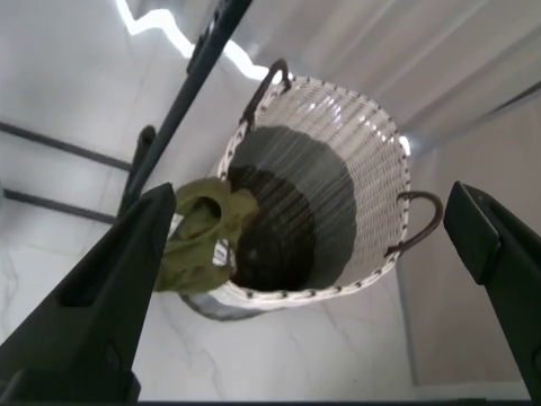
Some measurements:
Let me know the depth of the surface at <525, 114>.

Approx. 106.1 centimeters.

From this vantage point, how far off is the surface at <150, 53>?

Approx. 105.7 centimeters.

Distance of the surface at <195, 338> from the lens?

Approx. 81.6 centimeters.

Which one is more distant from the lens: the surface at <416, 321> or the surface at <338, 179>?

The surface at <416, 321>.

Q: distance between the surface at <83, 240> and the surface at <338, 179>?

Approx. 58.0 centimeters.

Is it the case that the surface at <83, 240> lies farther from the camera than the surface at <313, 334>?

Nope.

